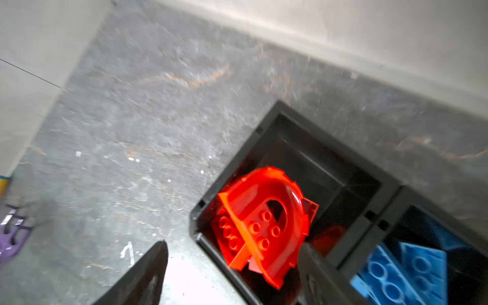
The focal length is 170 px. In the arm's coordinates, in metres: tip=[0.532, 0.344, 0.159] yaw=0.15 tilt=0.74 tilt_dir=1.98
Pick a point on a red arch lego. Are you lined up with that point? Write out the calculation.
Red arch lego: at (263, 219)
Spot straight below the gripper: (248, 228)
Gap right in the image ≈ 0.013 m
Gap up in the image ≈ 0.006 m
Image right, in the arm's axes = (cos(yaw), sin(yaw)) = (cos(0.15), sin(0.15)) = (0.989, 0.149)
Image up, in the arm's axes = (-sin(yaw), cos(yaw)) = (-0.149, 0.989)
Move = gap right × image right + gap up × image up = 0.013 × (0.989, 0.149) + 0.006 × (-0.149, 0.989) = (0.012, 0.008) m
Goal = tip + move = (0.532, 0.344) + (0.012, 0.008) = (0.544, 0.352) m
Distance to move = √(0.012² + 0.008²) = 0.014 m
Lined up (within 0.02 m)? 0.014 < 0.02, so yes
